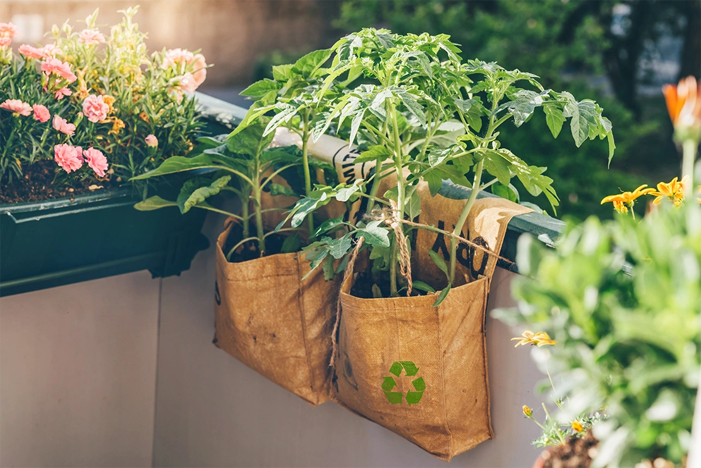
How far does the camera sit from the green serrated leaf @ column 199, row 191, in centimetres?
159.6 cm.
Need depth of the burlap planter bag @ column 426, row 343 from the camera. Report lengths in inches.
57.1 in.
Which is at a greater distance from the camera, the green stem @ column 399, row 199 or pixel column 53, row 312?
Pixel column 53, row 312.
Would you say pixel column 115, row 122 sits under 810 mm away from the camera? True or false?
False.
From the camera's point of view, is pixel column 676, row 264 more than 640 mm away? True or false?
True.
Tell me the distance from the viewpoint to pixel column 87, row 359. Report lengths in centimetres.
201.2 cm.
